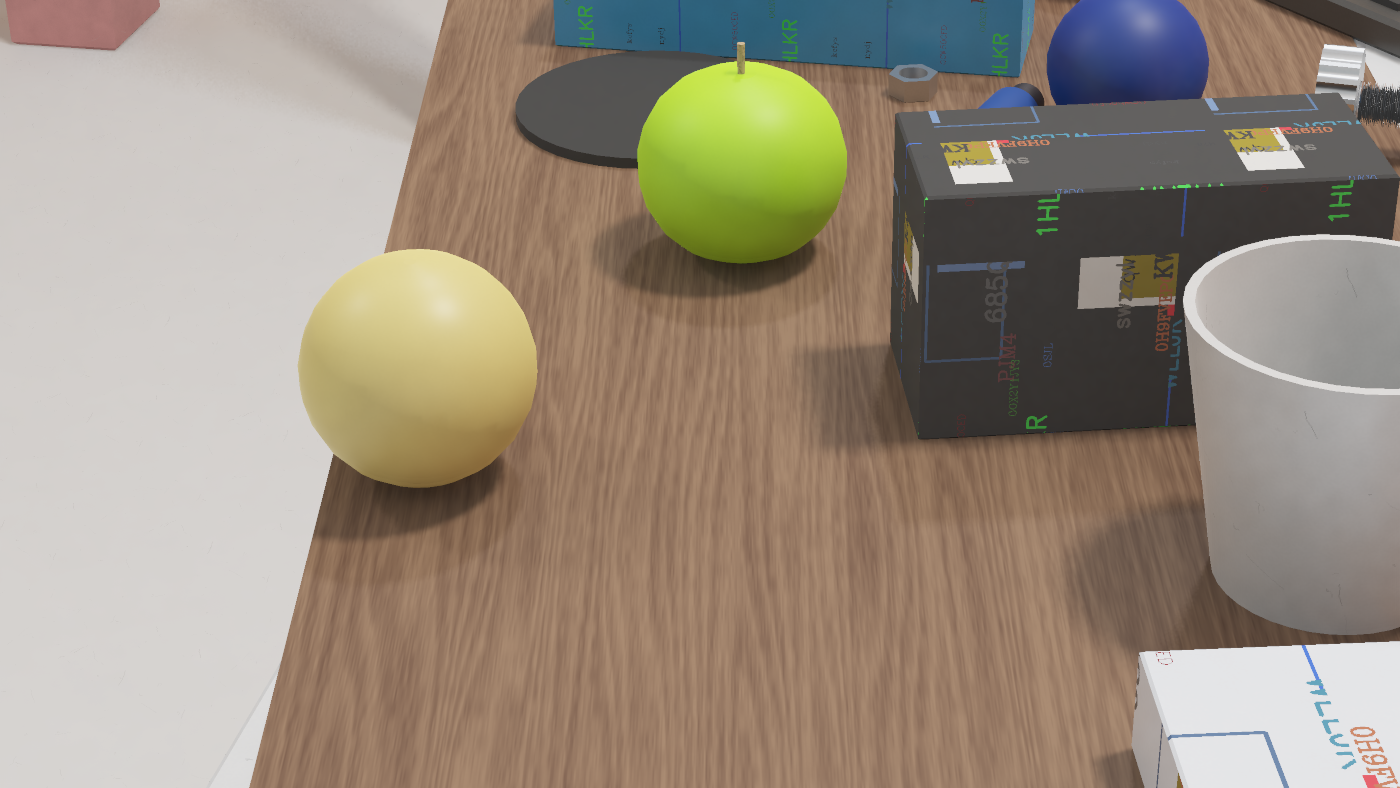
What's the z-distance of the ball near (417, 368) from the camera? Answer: 70.9 centimetres
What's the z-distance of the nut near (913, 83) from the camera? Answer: 97.8 centimetres
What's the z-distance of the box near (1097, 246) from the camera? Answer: 74.1 centimetres
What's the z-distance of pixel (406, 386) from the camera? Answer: 70.9 centimetres
